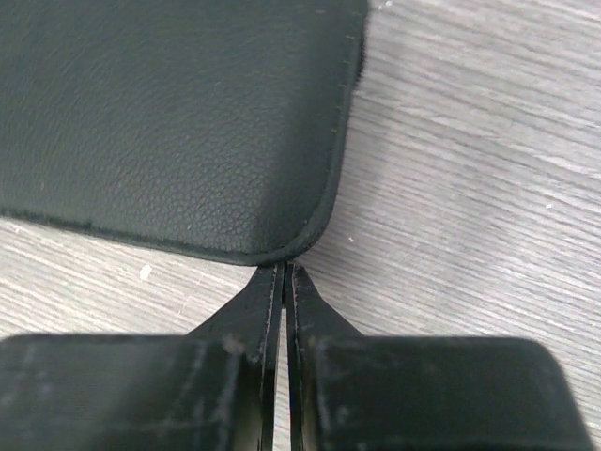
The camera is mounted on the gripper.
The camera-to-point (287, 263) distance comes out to 14.6 cm.
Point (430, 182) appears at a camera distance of 14.5 cm.
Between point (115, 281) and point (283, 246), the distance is 7.6 cm.
